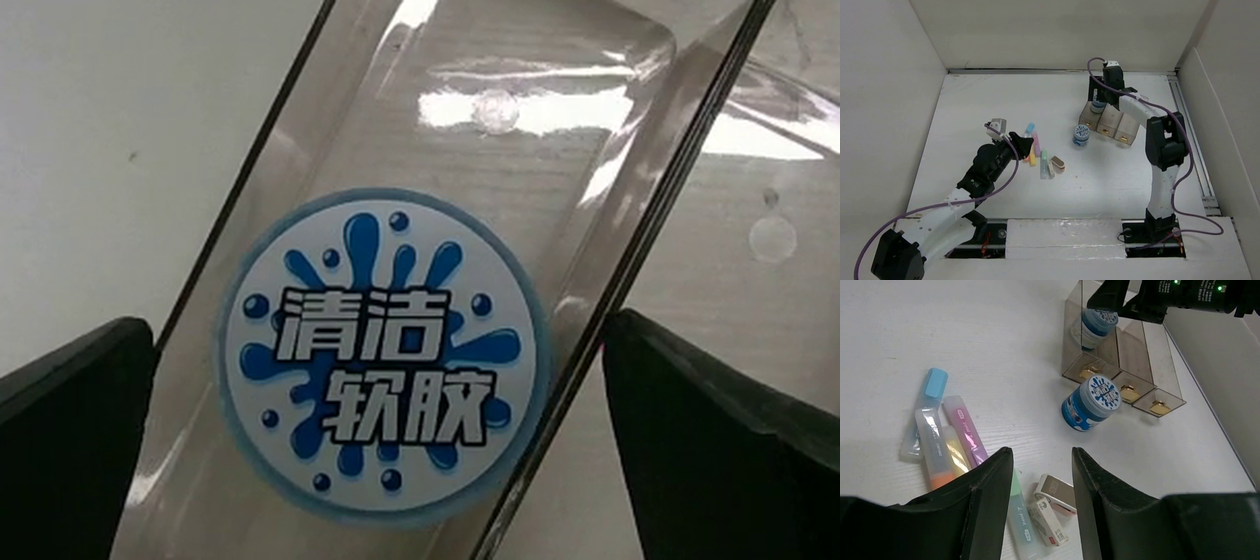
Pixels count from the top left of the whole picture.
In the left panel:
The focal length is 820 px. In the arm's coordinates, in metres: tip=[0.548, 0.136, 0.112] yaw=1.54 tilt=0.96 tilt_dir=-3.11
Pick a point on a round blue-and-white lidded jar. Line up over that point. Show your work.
Round blue-and-white lidded jar: at (383, 352)
Spot straight below the gripper: (377, 330)
Offset right in the picture ≈ 0.001 m
Offset up in the picture ≈ -0.004 m
Picture right, in the arm's axes = (cos(yaw), sin(yaw)) = (cos(1.54), sin(1.54)) = (0.031, 1.000)
Picture up, in the arm's axes = (-sin(yaw), cos(yaw)) = (-1.000, 0.031)
Move = offset right × picture right + offset up × picture up = 0.001 × (0.031, 1.000) + (-0.004) × (-1.000, 0.031) = (0.004, 0.001) m
Goal = tip + move = (0.548, 0.136) + (0.004, 0.001) = (0.552, 0.137) m
Distance to move = √(0.004² + 0.001²) = 0.004 m
Already lined up (within 0.02 m)? 0.004 < 0.02, so yes
